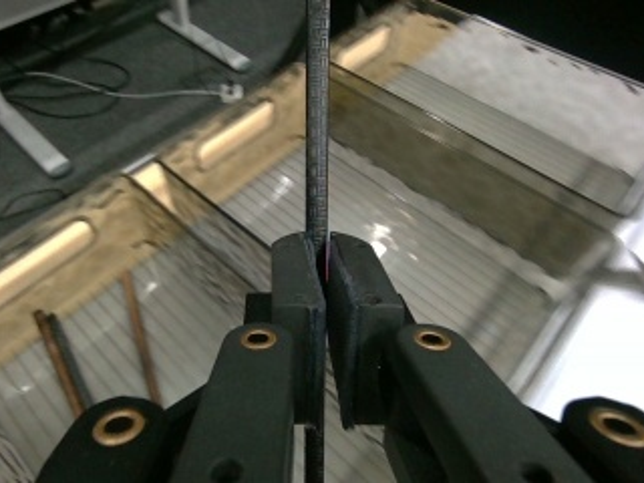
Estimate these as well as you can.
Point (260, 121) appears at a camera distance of 0.362 meters.
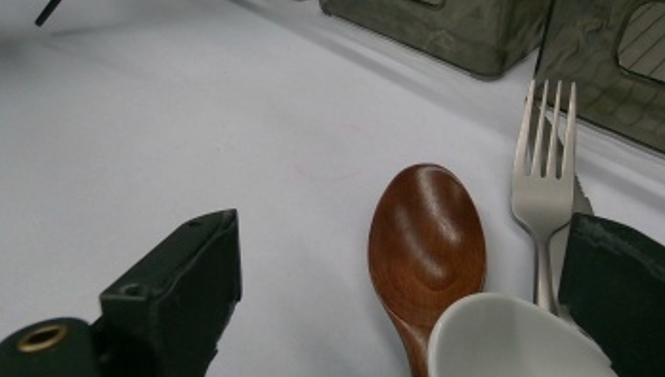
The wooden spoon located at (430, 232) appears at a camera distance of 0.143 meters.
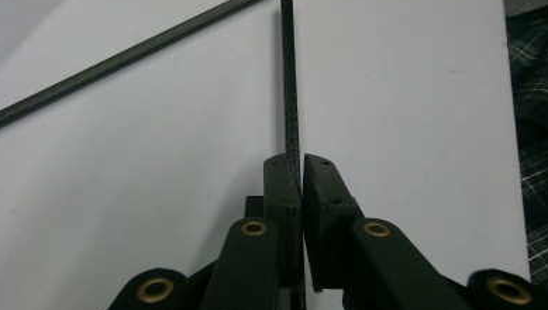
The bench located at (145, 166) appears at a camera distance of 0.117 meters.
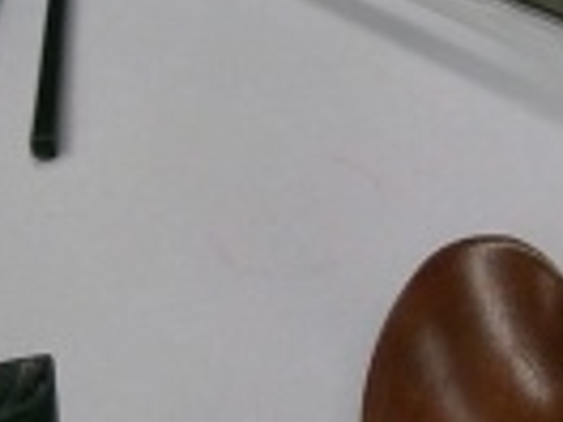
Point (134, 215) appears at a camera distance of 0.219 meters.
